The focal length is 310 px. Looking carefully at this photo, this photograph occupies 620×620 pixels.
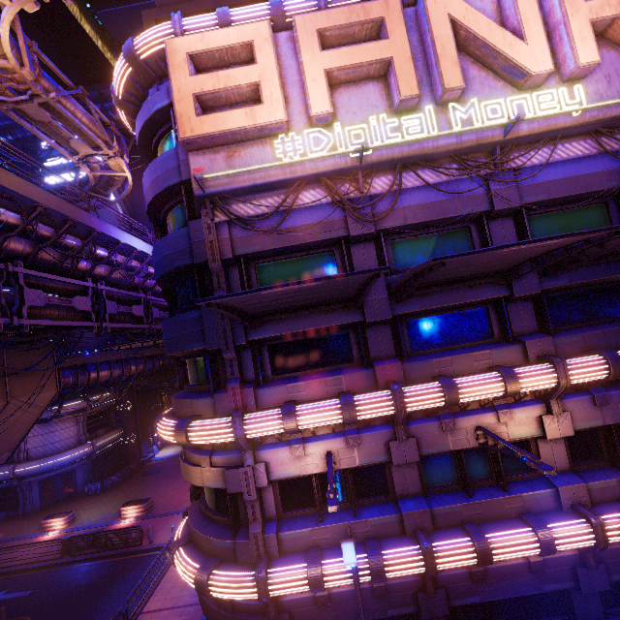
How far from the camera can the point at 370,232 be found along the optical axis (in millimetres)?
10672

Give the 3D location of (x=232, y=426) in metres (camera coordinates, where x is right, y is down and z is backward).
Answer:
(-2.42, 3.62, -9.60)

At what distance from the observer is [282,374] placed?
11.1 meters

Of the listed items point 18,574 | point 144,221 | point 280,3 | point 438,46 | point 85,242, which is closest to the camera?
point 438,46

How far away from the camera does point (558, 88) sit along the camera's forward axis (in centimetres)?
984

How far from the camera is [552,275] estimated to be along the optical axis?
10141 millimetres

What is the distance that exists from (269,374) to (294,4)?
41.9 ft

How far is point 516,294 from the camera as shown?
10328mm

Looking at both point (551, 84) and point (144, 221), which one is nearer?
point (551, 84)

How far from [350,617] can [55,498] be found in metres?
32.6

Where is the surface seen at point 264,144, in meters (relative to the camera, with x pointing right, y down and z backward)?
(-1.45, -5.32, -9.99)

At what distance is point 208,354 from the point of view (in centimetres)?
1084

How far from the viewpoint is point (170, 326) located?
37.9ft

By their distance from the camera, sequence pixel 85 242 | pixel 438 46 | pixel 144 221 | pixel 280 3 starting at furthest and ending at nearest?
pixel 144 221, pixel 85 242, pixel 280 3, pixel 438 46

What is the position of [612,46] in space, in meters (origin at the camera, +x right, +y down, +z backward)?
(9.65, -8.42, -9.88)

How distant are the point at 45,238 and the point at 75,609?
61.0ft

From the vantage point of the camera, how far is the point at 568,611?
10180 millimetres

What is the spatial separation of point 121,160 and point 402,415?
68.3ft

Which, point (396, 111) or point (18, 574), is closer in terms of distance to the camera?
point (396, 111)

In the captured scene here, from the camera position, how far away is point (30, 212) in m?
12.9

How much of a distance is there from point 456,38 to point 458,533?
1555 cm

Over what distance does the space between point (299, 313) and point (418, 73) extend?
341 inches

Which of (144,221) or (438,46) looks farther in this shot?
(144,221)
